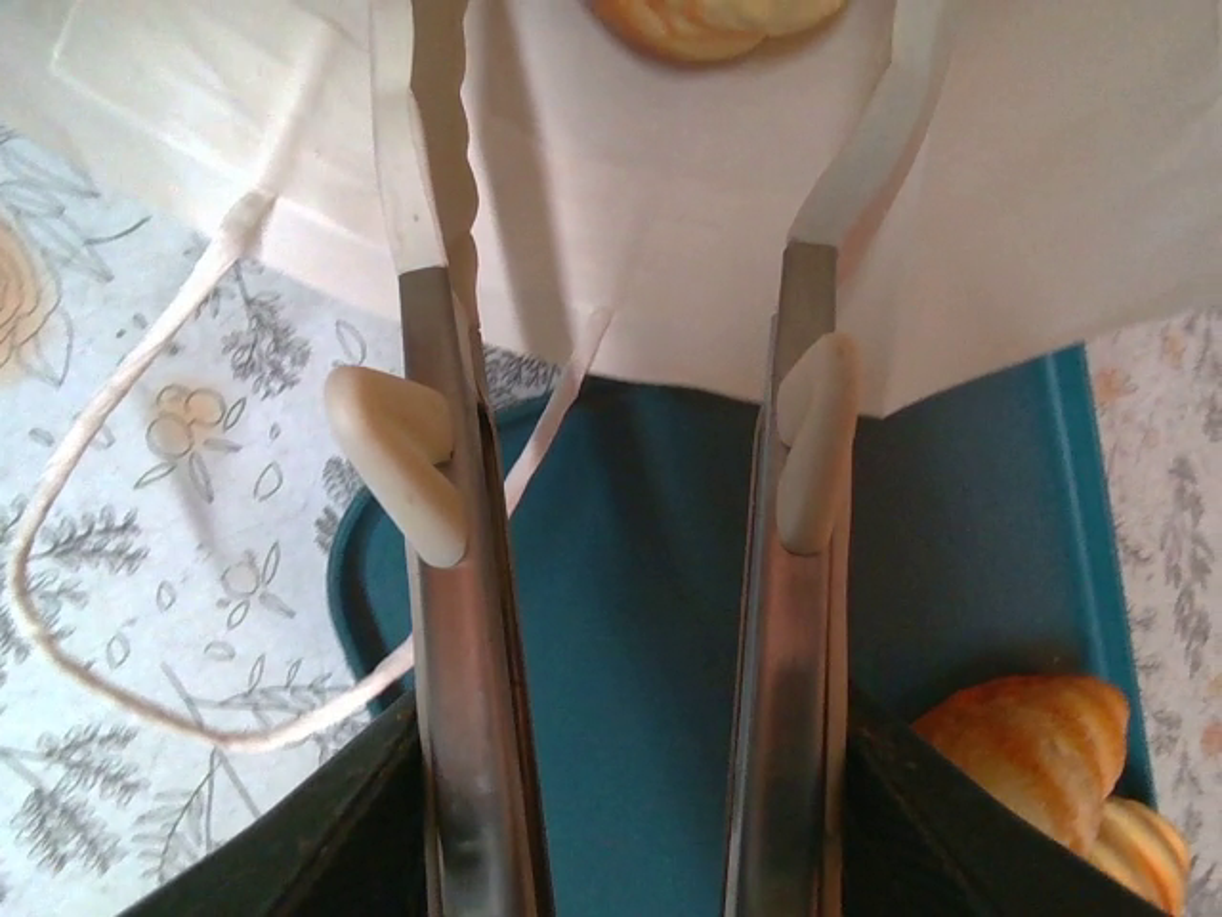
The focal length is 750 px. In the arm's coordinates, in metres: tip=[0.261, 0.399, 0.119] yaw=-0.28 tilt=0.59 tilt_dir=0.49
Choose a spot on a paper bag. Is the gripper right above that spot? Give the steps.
Paper bag: at (707, 180)
Spot straight below the gripper: (629, 714)
Gap right in the image ≈ 0.074 m
Gap up in the image ≈ 0.104 m
Image right, in the arm's axes = (cos(yaw), sin(yaw)) = (cos(-0.28), sin(-0.28)) = (0.961, -0.276)
Image up, in the arm's axes = (-sin(yaw), cos(yaw)) = (0.276, 0.961)
Move = gap right × image right + gap up × image up = 0.074 × (0.961, -0.276) + 0.104 × (0.276, 0.961) = (0.100, 0.080) m
New position = tip + move = (0.261, 0.399) + (0.100, 0.080) = (0.361, 0.479) m
Distance to move = √(0.100² + 0.080²) = 0.128 m
Lined up (within 0.02 m)? 0.128 ≥ 0.02, so no
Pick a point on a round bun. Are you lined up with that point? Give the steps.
Round bun: at (659, 29)
Spot straight below the gripper: (629, 714)
Gap right in the image ≈ 0.054 m
Gap up in the image ≈ 0.136 m
Image right, in the arm's axes = (cos(yaw), sin(yaw)) = (cos(-0.28), sin(-0.28)) = (0.961, -0.276)
Image up, in the arm's axes = (-sin(yaw), cos(yaw)) = (0.276, 0.961)
Move = gap right × image right + gap up × image up = 0.054 × (0.961, -0.276) + 0.136 × (0.276, 0.961) = (0.089, 0.116) m
New position = tip + move = (0.261, 0.399) + (0.089, 0.116) = (0.350, 0.515) m
Distance to move = √(0.089² + 0.116²) = 0.146 m
Lined up (within 0.02 m)? 0.146 ≥ 0.02, so no
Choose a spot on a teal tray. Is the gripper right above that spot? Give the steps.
Teal tray: at (986, 572)
Spot straight below the gripper: (629, 714)
Gap right in the image ≈ 0.199 m
Gap up in the image ≈ -0.023 m, ignoring height (the point only appears above the landing spot because of the viewpoint)
Image right, in the arm's axes = (cos(yaw), sin(yaw)) = (cos(-0.28), sin(-0.28)) = (0.961, -0.276)
Image up, in the arm's axes = (-sin(yaw), cos(yaw)) = (0.276, 0.961)
Move = gap right × image right + gap up × image up = 0.199 × (0.961, -0.276) + (-0.023) × (0.276, 0.961) = (0.185, -0.077) m
New position = tip + move = (0.261, 0.399) + (0.185, -0.077) = (0.446, 0.322) m
Distance to move = √(0.185² + (-0.077)²) = 0.200 m
Lined up (within 0.02 m)? 0.200 ≥ 0.02, so no
